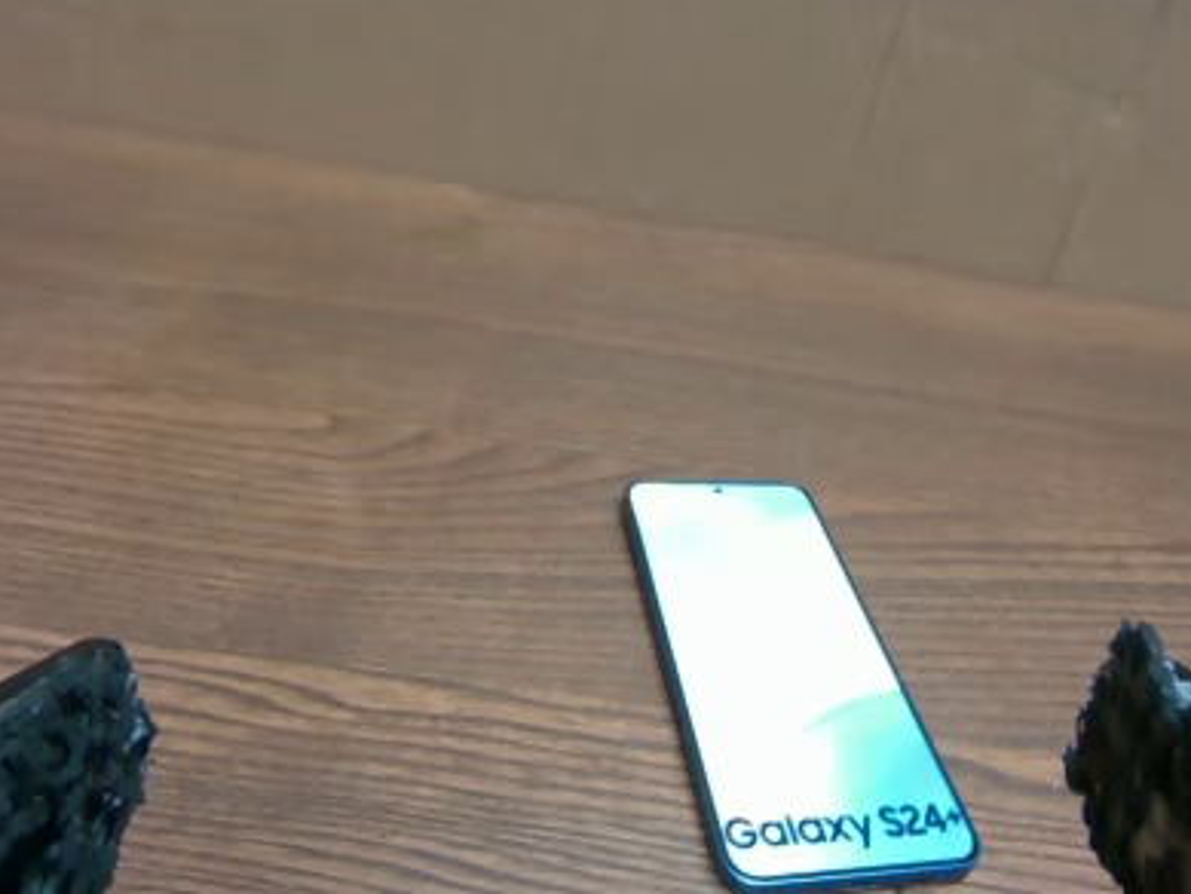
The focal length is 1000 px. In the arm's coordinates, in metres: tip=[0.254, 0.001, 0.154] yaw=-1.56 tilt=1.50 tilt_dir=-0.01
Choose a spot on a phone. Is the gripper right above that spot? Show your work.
Phone: pixel (831, 806)
Where the gripper would land: below the image
Error right in the image ≈ 0.088 m
Error up in the image ≈ 0.107 m
Image right, in the arm's axes = (cos(yaw), sin(yaw)) = (cos(-1.56), sin(-1.56)) = (0.011, -1.000)
Image up, in the arm's axes = (-sin(yaw), cos(yaw)) = (1.000, 0.011)
Move = error right × image right + error up × image up = 0.088 × (0.011, -1.000) + 0.107 × (1.000, 0.011) = (0.108, -0.087) m
Goal = tip + move = (0.254, 0.001) + (0.108, -0.087) = (0.362, -0.086) m
Length of the move = √(0.108² + (-0.087)²) = 0.139 m
Lined up (within 0.02 m)? 0.139 ≥ 0.02, so no
